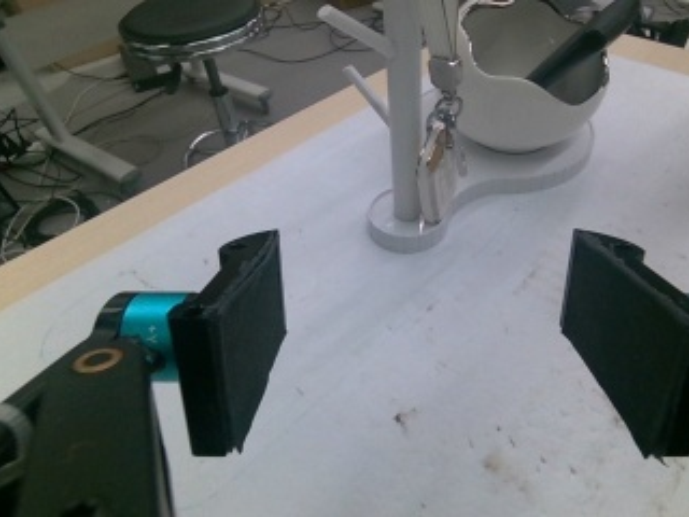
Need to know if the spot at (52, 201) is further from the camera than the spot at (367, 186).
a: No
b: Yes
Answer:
b
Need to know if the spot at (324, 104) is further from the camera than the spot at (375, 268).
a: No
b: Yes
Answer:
b
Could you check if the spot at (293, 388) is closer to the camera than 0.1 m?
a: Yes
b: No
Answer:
b
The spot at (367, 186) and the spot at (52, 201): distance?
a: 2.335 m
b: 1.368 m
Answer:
b
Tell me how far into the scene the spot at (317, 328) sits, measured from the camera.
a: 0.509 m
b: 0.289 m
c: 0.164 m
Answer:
b
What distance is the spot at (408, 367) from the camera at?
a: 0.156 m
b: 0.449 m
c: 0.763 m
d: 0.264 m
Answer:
d
